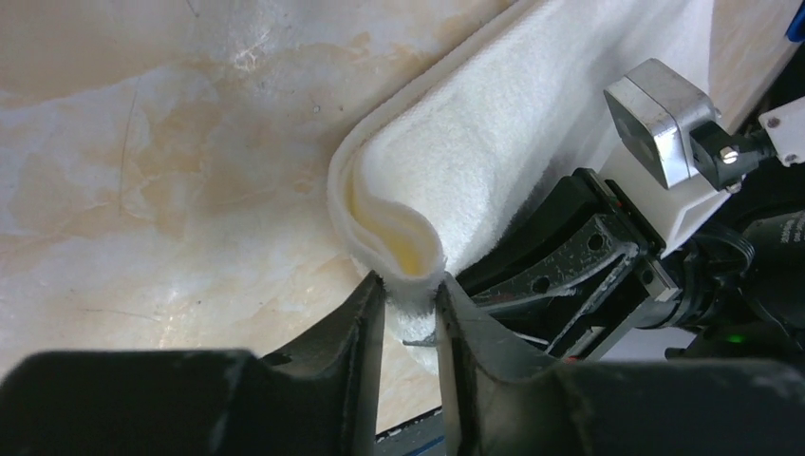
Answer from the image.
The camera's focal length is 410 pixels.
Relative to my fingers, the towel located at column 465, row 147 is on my right.
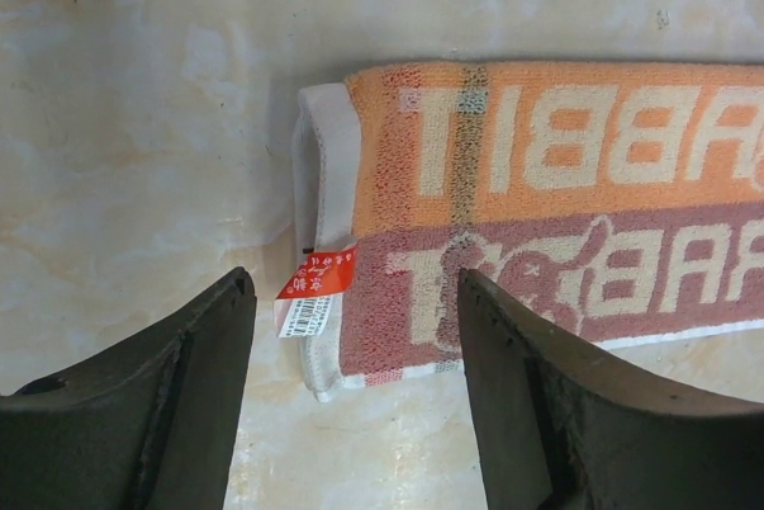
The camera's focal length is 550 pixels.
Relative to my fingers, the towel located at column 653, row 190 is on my right.
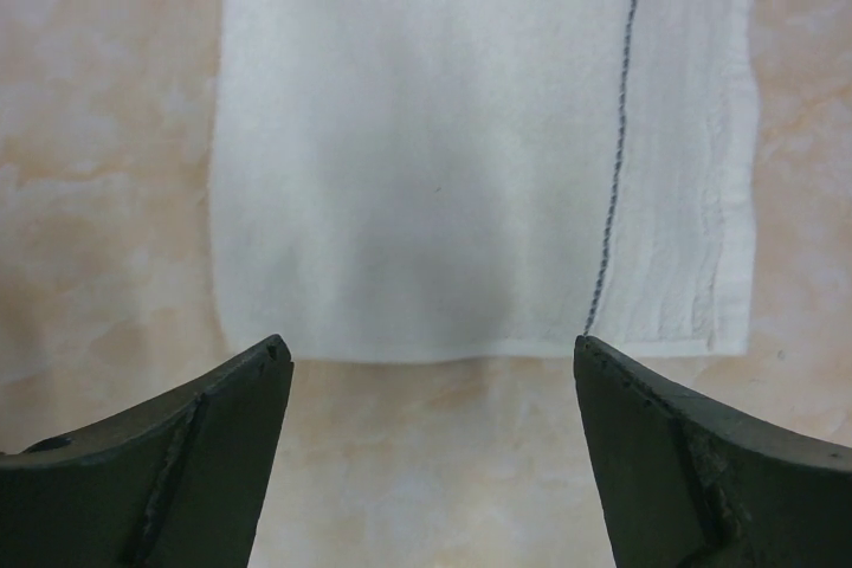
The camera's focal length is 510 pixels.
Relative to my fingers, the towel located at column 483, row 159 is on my right.
